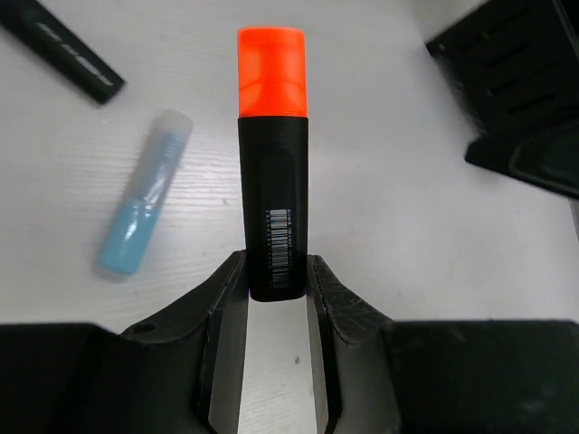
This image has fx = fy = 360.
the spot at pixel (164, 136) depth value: 9.9 inches.
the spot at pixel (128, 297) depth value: 8.8 inches.
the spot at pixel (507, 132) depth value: 7.7 inches.
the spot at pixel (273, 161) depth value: 5.2 inches.
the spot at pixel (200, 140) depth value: 10.5 inches.
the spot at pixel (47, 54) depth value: 8.4 inches.
